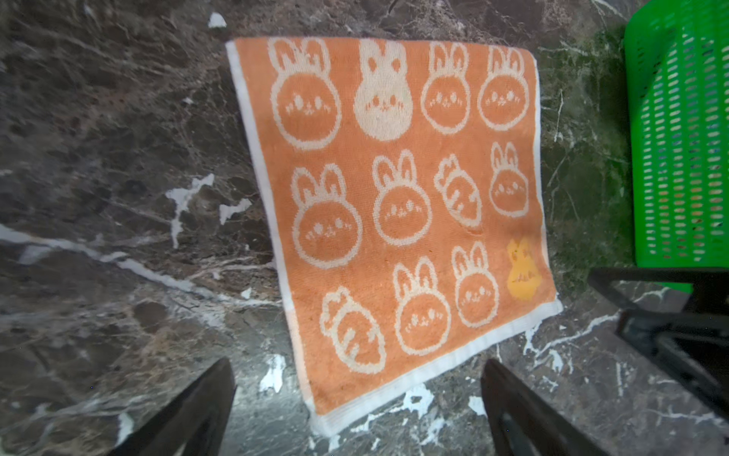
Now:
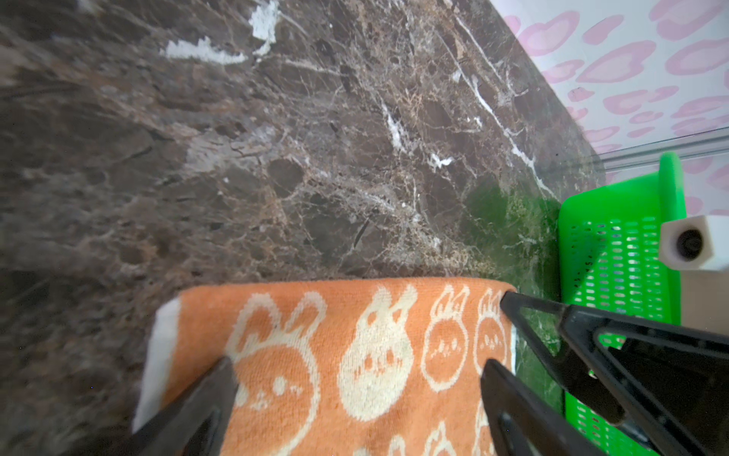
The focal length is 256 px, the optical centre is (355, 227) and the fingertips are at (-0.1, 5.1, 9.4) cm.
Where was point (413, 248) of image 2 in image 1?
[437, 25]
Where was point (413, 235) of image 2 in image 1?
[437, 15]
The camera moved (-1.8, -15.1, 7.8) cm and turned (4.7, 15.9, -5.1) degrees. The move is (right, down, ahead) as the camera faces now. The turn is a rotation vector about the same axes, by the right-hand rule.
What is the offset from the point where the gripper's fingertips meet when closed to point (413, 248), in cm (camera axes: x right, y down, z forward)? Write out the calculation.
In image 1: (437, 25)
Lens distortion: small, but non-square pixels can throw off triangulation
Depth: about 16.6 cm
Right of the camera = (x - centre x) * depth / focal length = (413 - 355) * 16.6 / 256 = 3.8 cm
Down from the camera = (y - centre y) * depth / focal length = (248 - 227) * 16.6 / 256 = 1.4 cm
Offset = (right, down, depth) - fingertips = (3.8, 1.4, 16.6) - (-0.1, 5.1, 9.4) = (3.9, -3.7, 7.2) cm
Would the fingertips close on that exact spot? no
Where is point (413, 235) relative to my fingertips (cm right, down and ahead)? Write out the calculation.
In image 1: (437, 15)
Lens distortion: small, but non-square pixels can throw off triangulation
Depth: about 16.6 cm
Right of the camera = (x - centre x) * depth / focal length = (413 - 355) * 16.6 / 256 = 3.8 cm
Down from the camera = (y - centre y) * depth / focal length = (235 - 227) * 16.6 / 256 = 0.5 cm
Offset = (right, down, depth) - fingertips = (3.8, 0.5, 16.6) - (-0.1, 5.1, 9.4) = (3.9, -4.6, 7.2) cm
Would the fingertips close on that exact spot? no
